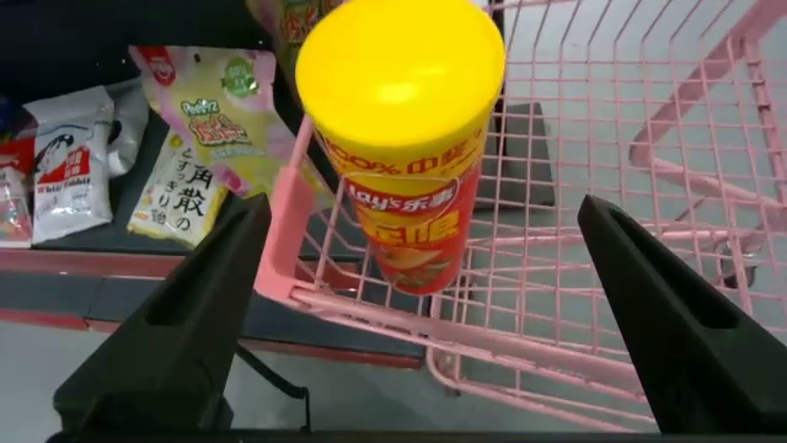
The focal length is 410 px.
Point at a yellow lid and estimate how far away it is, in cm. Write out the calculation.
Position in the image: (400, 68)
Edges: (296, 73), (502, 73)
Span in pixels = 502 - 296 = 206 px
Real span: about 6.9 cm
Distance from the camera = focal length * real span / span in pixels = 410 * 6.9 / 206 = 13.7 cm
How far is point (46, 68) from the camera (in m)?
0.678
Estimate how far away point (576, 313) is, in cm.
87.4
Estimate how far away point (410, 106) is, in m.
0.131
